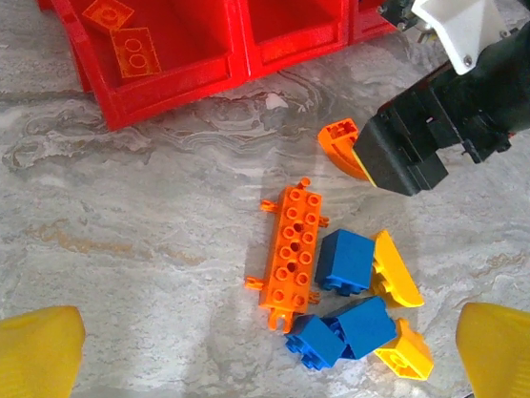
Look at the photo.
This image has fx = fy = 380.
### From the gripper, is the curved orange lego seen at (338, 143) toward the right or left edge of the image?
right

### the spot where the long orange brick seen at (295, 258) is: what camera-relative move (left/right, up/down, forward/back) gets the curved orange lego seen at (338, 143) there? Roughly is fine.
left 0.04m; down 0.09m; back 0.04m

